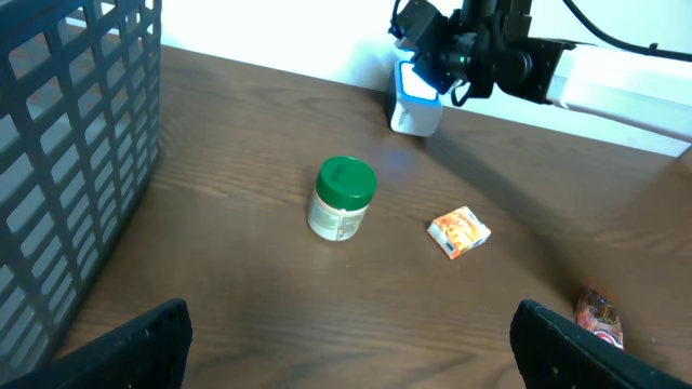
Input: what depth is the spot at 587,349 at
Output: The depth of the spot at 587,349 is 6.4 centimeters.
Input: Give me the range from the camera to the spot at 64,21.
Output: The range from the camera to the spot at 64,21 is 18.5 centimeters.
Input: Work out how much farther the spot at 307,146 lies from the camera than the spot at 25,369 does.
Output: Seen from the camera, the spot at 307,146 lies further off than the spot at 25,369 by about 30.8 centimeters.
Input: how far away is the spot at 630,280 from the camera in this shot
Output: Measured from the camera, the spot at 630,280 is 52.9 centimeters away.
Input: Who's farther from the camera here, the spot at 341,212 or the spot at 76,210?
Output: Between the spot at 341,212 and the spot at 76,210, the one lying at greater depth is the spot at 341,212.
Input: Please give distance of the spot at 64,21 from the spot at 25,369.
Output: Between the spot at 64,21 and the spot at 25,369, the distance is 21.5 centimeters.
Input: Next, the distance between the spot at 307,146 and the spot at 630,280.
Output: As the crow flies, the spot at 307,146 to the spot at 630,280 is 53.2 centimeters.
